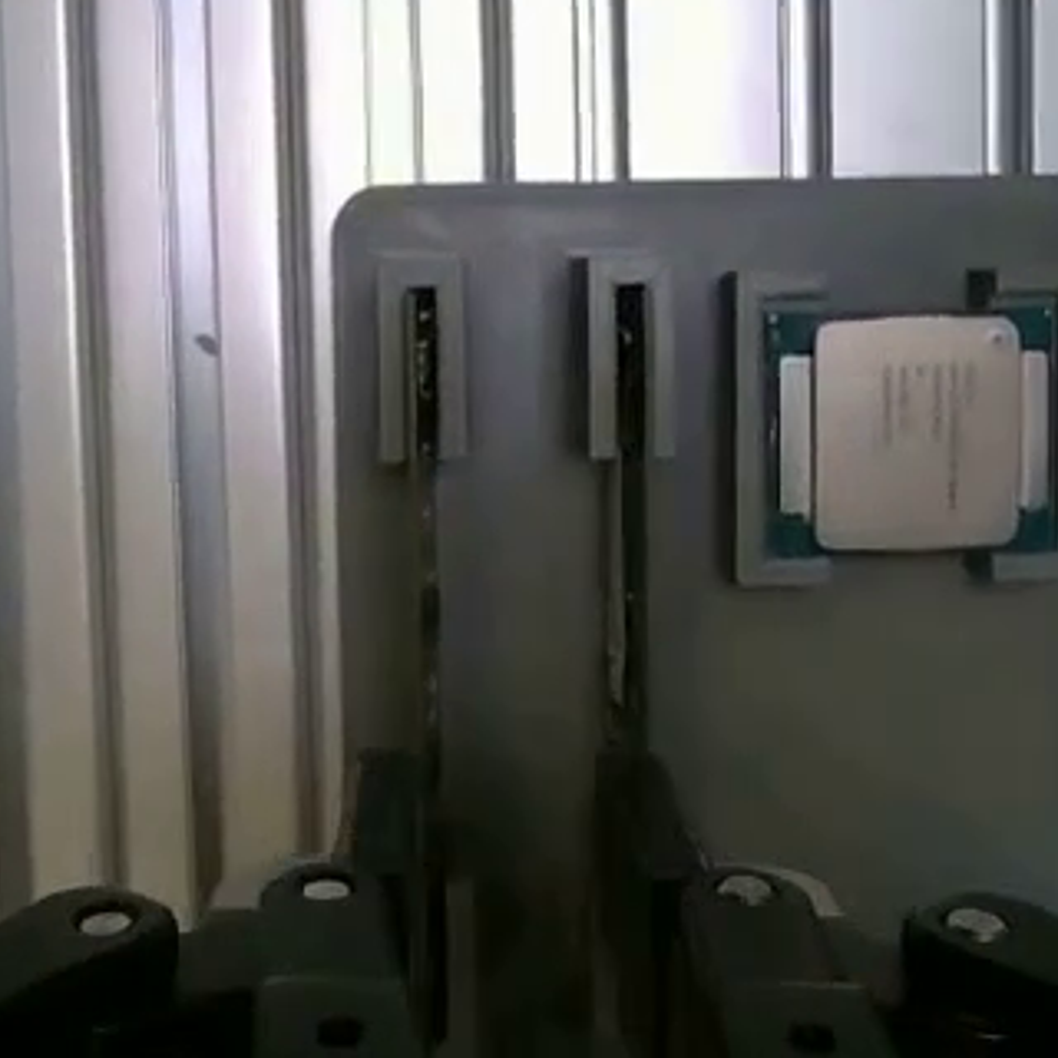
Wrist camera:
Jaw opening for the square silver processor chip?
0.037m
